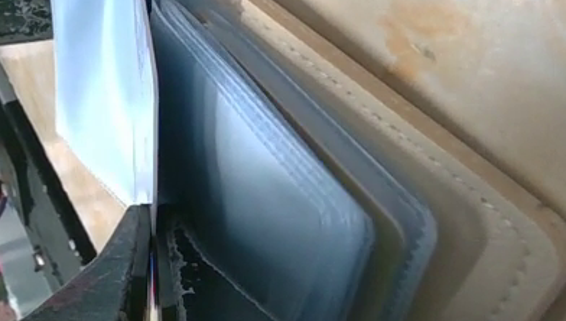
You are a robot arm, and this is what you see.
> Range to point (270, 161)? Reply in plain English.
The picture puts point (270, 161) at a depth of 4.1 inches.
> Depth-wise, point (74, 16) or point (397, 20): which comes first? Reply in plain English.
Of point (74, 16) and point (397, 20), the lower depth value goes to point (397, 20).
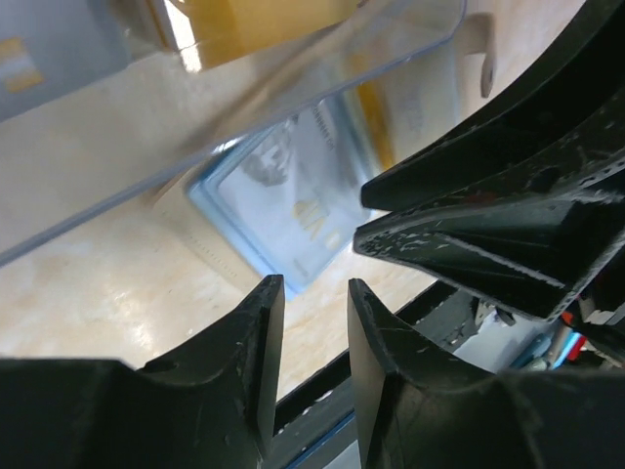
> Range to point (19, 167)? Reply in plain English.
The picture puts point (19, 167) at a depth of 4.7 inches.
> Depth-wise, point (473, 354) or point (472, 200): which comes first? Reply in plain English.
Of point (473, 354) and point (472, 200), the lower depth value goes to point (472, 200).
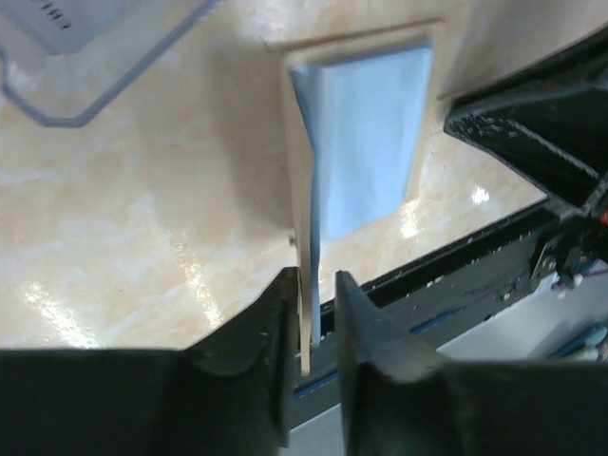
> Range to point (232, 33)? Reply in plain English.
The picture puts point (232, 33) at a depth of 5.9 inches.
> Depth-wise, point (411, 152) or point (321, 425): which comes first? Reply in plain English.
Of point (411, 152) and point (321, 425), the lower depth value goes to point (411, 152).
